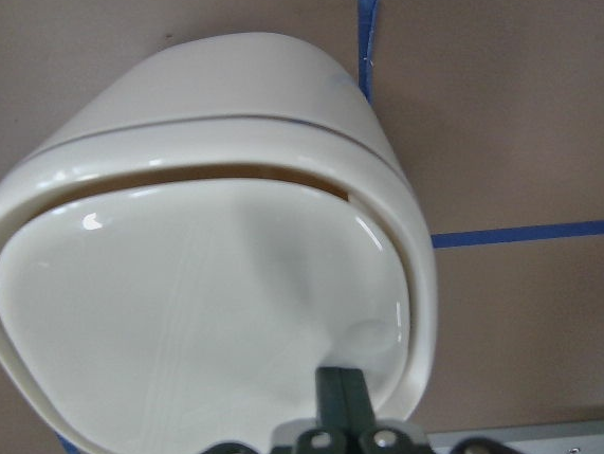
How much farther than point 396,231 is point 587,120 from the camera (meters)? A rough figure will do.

Around 0.12 m

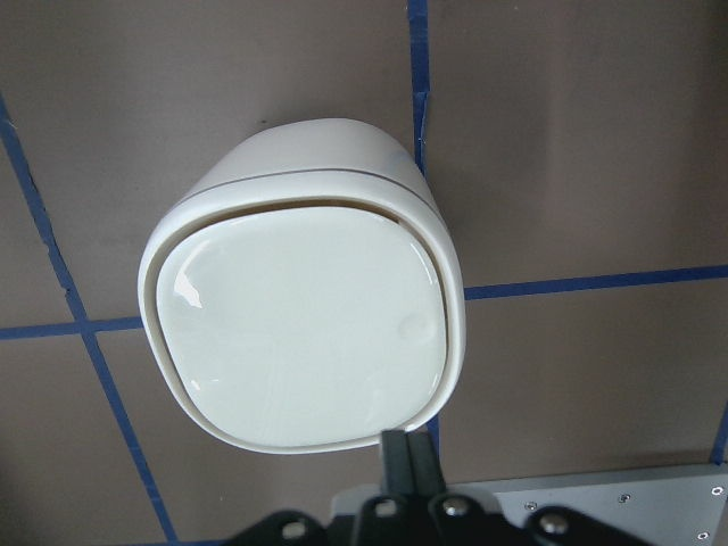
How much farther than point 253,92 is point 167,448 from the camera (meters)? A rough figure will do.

Around 0.13 m

